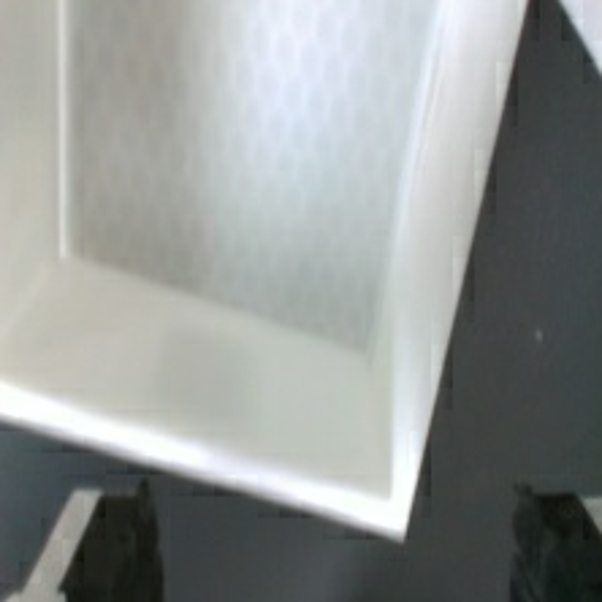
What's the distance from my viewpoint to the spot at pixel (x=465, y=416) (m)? approximately 0.147 m
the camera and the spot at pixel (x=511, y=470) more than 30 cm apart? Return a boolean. false
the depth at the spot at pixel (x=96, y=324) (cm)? approximately 12.0 cm
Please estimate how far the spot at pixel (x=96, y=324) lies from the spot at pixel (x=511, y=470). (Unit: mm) approximately 139 mm
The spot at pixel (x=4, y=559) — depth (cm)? approximately 16.2 cm
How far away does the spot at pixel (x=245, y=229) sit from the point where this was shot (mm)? approximately 130 mm
